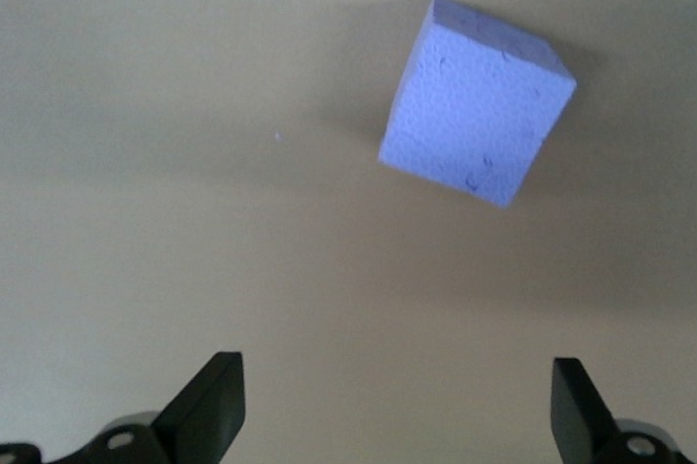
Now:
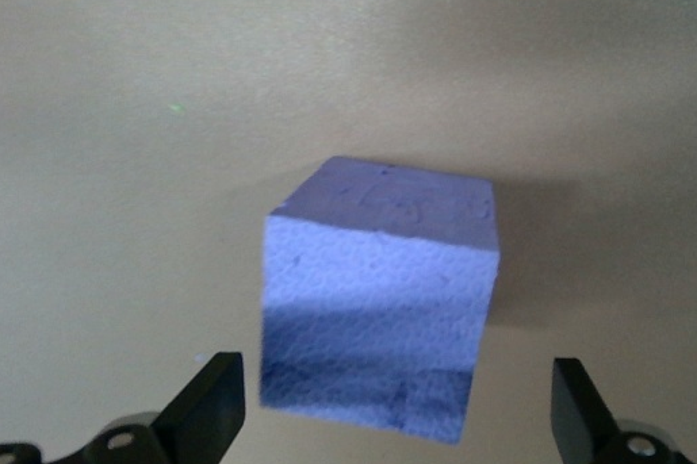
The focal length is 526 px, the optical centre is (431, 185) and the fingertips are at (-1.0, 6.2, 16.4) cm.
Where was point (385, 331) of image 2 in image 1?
[485, 121]
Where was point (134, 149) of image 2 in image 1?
out of view
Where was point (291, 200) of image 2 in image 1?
[437, 17]
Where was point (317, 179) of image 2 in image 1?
[438, 8]
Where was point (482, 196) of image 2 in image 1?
[549, 49]
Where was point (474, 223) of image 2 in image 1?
[554, 63]
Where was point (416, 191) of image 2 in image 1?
[506, 34]
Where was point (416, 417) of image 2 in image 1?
[486, 184]
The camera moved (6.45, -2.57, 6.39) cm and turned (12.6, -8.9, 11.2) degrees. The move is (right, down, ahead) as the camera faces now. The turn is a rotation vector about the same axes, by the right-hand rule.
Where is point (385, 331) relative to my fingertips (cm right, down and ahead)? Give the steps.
Match in image 1: (485, 121)
Lens distortion: small
Without the rotation = (485, 121) rotated by (-12.6, 8.9, -11.2) degrees = (566, 219)
Disparity in x = 566 - 385 = 181 px
Pixels from centre = 566 - 431 = 135 px
Depth = (focal length * move right - pixels from centre * move ahead) / disparity = (526 * 6.45 - 135 * 6.39) / 181 = (3392.7 - 862.65) / 181 = 2530.05 / 181 = 14.0 cm
Right of the camera = (x - centre x) * depth / focal length = (385 - 431) * 14.0 / 526 = -1.2 cm
Down from the camera = (y - centre y) * depth / focal length = (331 - 185) * 14.0 / 526 = 3.9 cm
From the fingertips = (right, down, depth) - fingertips = (-1.2, 3.9, 14.0) - (-1.0, 6.2, 16.4) = (-0.2, -2.3, -2.4) cm
Would closing now pinch that exact spot? no
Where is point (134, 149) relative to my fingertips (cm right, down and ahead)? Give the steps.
Match in image 1: out of view, so can't triangulate
Depth ~ 19.8 cm
Right of the camera = (x - centre x) * depth / focal length = (134 - 431) * 19.8 / 526 = -11.2 cm
Down from the camera = (y - centre y) * depth / focal length = (149 - 185) * 19.8 / 526 = -1.4 cm
From the fingertips = (right, down, depth) - fingertips = (-11.2, -1.4, 19.8) - (-1.0, 6.2, 16.4) = (-10.2, -7.6, 3.4) cm
Would closing now pinch that exact spot? no
